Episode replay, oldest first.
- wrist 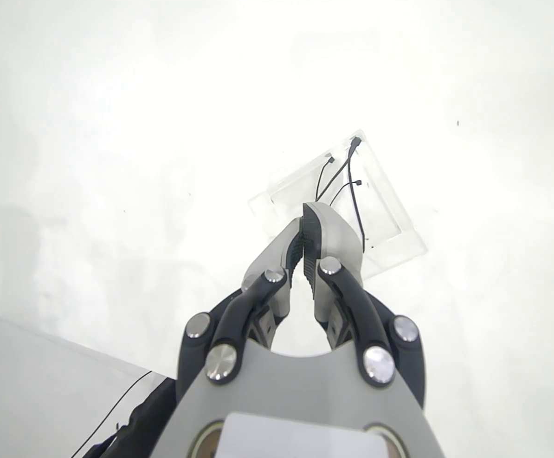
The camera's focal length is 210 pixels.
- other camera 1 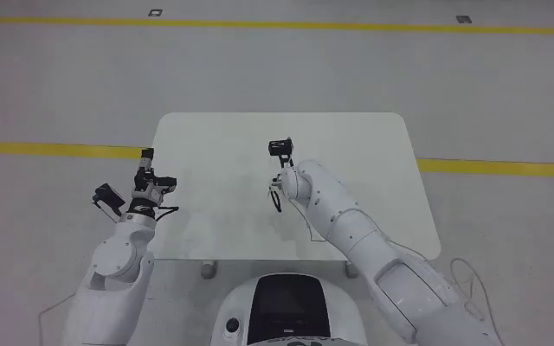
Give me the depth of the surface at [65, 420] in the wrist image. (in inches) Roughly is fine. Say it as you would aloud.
Sixty-three inches.
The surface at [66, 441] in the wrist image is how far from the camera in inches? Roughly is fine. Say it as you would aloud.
Sixty-two inches.
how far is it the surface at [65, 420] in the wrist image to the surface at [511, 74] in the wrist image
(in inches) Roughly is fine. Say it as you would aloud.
Ninety-eight inches.
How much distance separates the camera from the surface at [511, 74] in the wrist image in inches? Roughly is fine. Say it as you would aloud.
Five inches.
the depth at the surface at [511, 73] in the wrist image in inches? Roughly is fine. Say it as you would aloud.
Five inches.
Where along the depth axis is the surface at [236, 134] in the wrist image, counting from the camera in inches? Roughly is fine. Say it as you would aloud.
Seven inches.
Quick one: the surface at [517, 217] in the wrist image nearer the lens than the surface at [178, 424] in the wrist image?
Nope.
